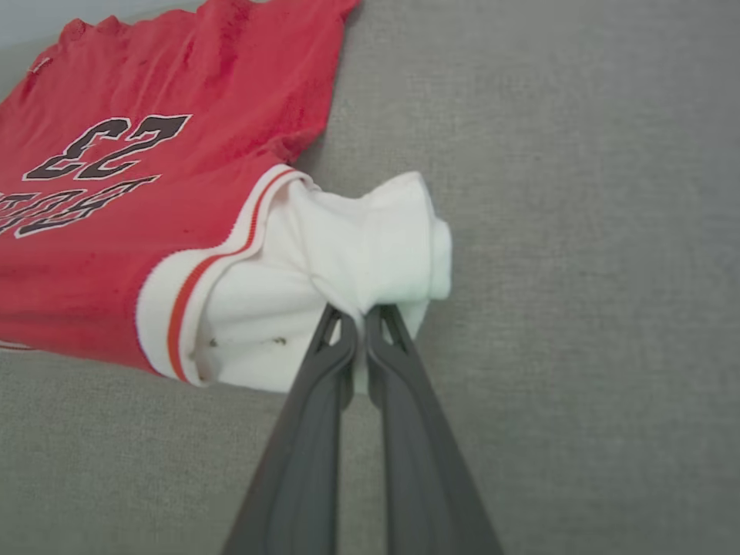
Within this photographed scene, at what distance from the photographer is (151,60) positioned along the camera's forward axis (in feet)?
1.027

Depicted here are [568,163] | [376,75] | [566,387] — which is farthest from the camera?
[376,75]

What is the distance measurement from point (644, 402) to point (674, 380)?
1.7 centimetres

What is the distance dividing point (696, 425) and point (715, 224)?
100 millimetres

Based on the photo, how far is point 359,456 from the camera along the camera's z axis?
6.86 inches

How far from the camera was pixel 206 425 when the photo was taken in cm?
18.9

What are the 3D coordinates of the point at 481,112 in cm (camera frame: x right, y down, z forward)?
(6.9, -10.3, 23.3)

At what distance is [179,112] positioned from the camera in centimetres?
27.7

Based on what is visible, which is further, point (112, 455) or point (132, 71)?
point (132, 71)

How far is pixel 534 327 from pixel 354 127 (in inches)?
6.33

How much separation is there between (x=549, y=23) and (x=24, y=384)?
1.373ft

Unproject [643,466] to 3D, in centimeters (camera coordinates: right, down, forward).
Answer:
(11.4, 7.9, 15.8)

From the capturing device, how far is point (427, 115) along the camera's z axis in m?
0.238

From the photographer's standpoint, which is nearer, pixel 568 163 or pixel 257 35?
pixel 568 163

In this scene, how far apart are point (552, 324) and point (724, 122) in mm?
162

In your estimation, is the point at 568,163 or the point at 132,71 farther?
the point at 132,71

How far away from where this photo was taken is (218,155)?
0.238 meters

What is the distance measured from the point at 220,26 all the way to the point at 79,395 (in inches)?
11.58

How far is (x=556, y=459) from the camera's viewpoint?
0.537 feet

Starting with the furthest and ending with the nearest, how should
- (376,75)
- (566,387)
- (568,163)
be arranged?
(376,75) → (568,163) → (566,387)

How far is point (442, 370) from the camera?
181mm

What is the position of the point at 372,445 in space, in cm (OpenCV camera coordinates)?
(0.1, 7.7, 17.4)

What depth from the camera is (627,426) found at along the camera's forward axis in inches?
6.43
